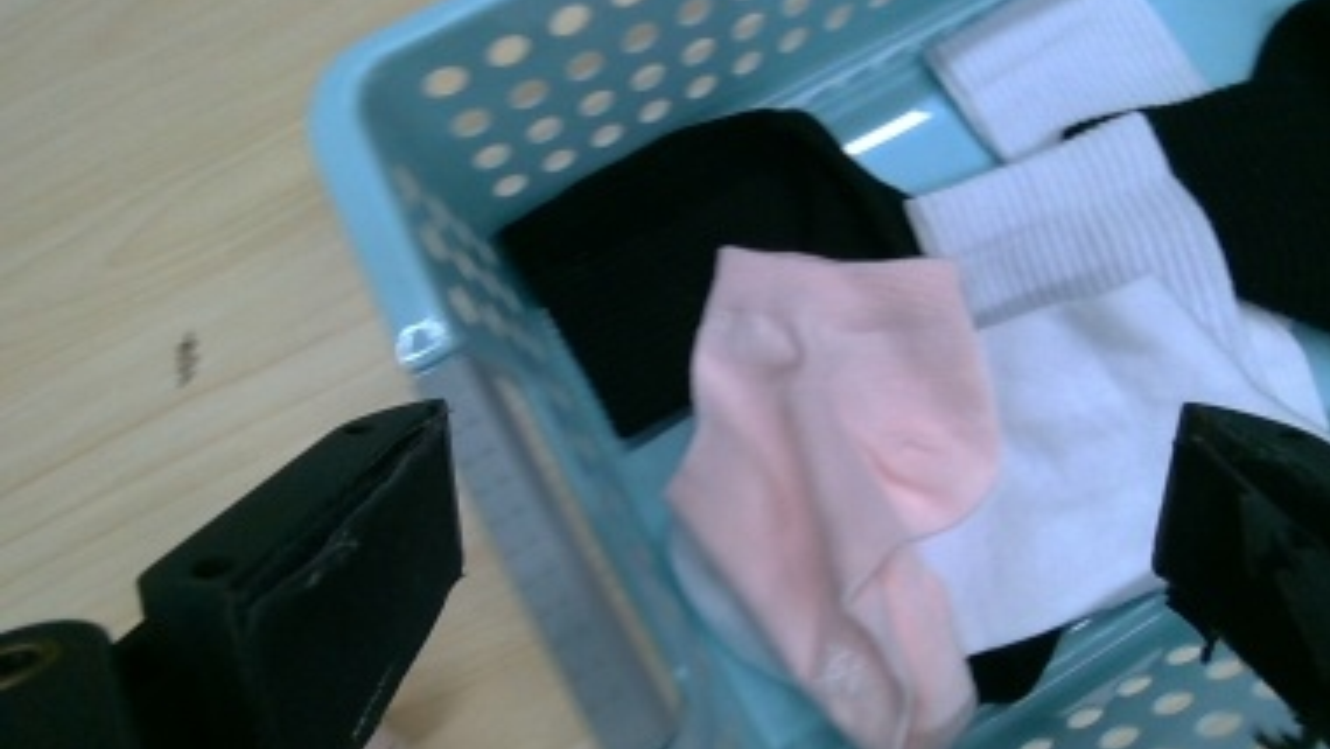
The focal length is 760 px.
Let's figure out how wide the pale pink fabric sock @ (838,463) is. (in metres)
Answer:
The pale pink fabric sock @ (838,463): about 0.076 metres.
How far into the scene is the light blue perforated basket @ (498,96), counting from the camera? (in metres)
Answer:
Depth: 0.175 metres.
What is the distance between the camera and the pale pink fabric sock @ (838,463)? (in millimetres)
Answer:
The depth is 193 millimetres.
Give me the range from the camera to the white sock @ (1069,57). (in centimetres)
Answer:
Close to 23.2 centimetres.
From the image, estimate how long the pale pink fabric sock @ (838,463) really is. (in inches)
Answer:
4.3 inches.
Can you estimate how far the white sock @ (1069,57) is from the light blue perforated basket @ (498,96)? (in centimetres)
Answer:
Somewhere around 17.0 centimetres.
